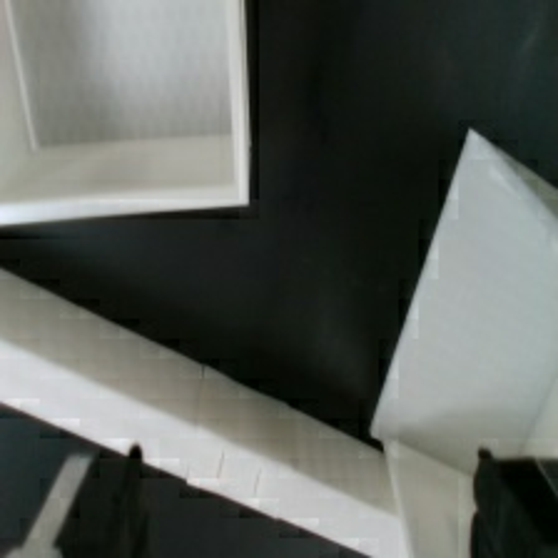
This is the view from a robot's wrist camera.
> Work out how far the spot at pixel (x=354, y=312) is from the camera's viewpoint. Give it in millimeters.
Looks like 220 mm.
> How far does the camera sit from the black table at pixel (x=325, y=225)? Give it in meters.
The black table at pixel (x=325, y=225) sits about 0.205 m away.
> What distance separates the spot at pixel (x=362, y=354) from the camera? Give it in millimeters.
Roughly 228 mm from the viewpoint.
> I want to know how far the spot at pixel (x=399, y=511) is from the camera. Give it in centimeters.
22.5 cm, roughly.
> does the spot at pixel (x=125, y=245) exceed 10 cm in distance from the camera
yes
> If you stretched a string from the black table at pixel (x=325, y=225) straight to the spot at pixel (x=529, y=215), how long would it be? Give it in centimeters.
About 10.8 cm apart.
